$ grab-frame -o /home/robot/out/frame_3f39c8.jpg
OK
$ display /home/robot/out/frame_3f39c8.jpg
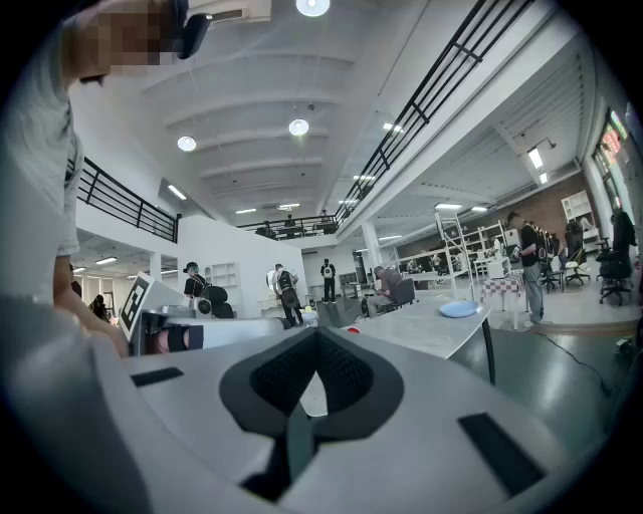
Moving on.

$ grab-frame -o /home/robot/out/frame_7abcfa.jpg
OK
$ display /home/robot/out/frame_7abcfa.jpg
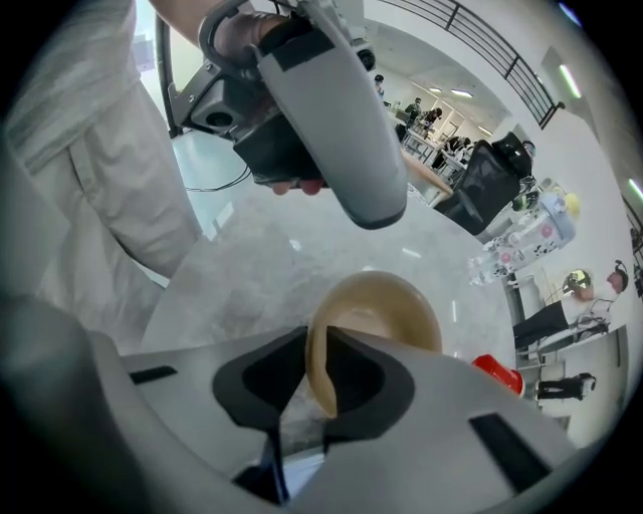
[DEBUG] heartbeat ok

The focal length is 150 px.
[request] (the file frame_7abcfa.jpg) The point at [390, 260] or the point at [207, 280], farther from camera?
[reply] point at [390, 260]
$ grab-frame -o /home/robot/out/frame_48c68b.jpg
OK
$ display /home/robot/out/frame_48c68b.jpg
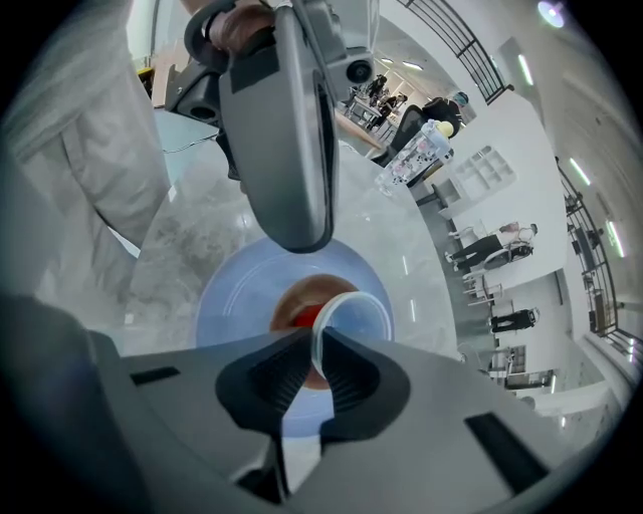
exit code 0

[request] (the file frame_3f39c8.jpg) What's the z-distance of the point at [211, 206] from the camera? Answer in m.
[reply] 6.40
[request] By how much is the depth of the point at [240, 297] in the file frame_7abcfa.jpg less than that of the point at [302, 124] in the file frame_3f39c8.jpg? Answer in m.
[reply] 3.07
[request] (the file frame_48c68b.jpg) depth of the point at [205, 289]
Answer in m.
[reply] 0.15
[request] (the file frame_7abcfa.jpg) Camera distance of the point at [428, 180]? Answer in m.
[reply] 0.58
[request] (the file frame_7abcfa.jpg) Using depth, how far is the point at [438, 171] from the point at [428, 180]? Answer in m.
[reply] 3.59
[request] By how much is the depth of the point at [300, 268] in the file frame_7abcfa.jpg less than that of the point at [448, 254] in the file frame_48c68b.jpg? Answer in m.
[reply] 2.09
